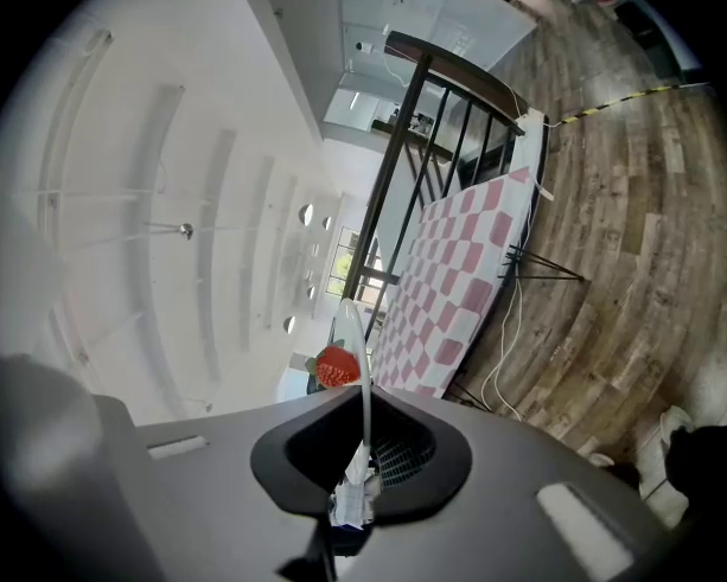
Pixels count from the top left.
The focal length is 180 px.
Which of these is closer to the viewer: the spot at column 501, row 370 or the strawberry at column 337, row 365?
the strawberry at column 337, row 365

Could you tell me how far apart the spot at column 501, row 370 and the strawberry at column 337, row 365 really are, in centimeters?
123.7 centimeters

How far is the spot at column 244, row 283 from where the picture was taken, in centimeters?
410.0 centimeters

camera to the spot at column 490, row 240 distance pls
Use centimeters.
37.8 centimeters

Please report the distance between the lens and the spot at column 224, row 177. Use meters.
2.391 meters

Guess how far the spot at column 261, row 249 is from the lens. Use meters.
4.301 meters

